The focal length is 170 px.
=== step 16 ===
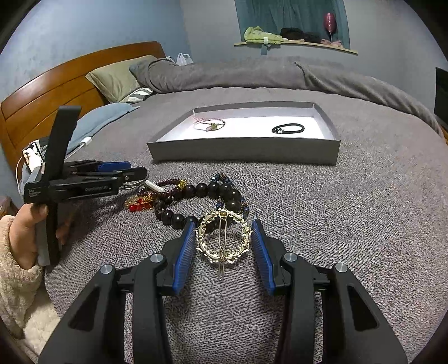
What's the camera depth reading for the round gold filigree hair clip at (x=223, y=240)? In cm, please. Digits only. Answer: 12.3
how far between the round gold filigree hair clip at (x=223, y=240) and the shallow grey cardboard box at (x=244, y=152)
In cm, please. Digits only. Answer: 13.2
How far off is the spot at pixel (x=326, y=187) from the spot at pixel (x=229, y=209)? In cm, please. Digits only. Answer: 10.9
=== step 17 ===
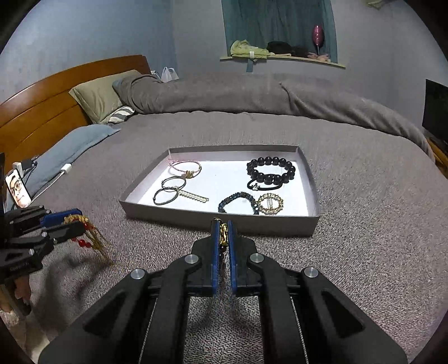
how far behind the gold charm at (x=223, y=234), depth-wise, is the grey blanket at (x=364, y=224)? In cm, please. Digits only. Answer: 6.9
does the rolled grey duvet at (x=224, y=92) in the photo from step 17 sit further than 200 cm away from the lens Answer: nope
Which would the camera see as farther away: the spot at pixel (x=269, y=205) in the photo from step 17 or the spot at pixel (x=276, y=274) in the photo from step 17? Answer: spot at pixel (x=269, y=205) in the photo from step 17
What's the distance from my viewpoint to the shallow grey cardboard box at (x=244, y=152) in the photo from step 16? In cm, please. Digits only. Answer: 22.3
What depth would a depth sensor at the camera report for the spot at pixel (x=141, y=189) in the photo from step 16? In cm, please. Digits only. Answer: 22.2
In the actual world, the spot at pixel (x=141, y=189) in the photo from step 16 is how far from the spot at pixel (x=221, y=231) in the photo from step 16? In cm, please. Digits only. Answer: 14.8
